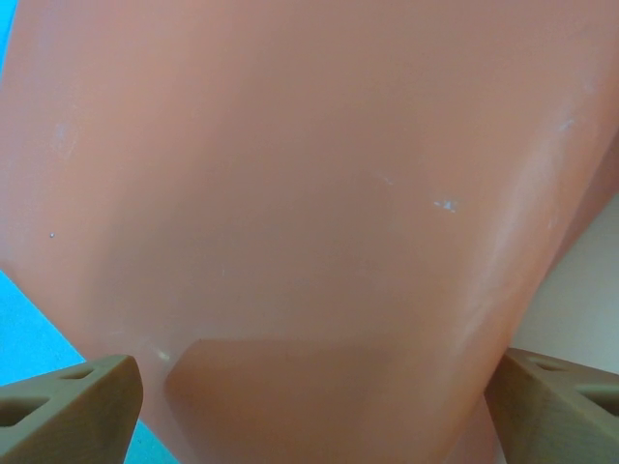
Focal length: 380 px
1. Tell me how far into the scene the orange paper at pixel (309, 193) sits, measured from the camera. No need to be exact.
Around 9 cm.
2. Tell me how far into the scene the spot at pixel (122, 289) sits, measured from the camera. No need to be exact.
It's about 11 cm away.
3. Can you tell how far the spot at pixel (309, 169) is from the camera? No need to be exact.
Looks like 9 cm.
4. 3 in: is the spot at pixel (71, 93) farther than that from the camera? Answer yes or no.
Yes.
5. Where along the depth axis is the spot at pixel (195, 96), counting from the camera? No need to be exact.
It's 11 cm away.
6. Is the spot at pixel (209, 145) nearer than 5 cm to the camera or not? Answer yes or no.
No.
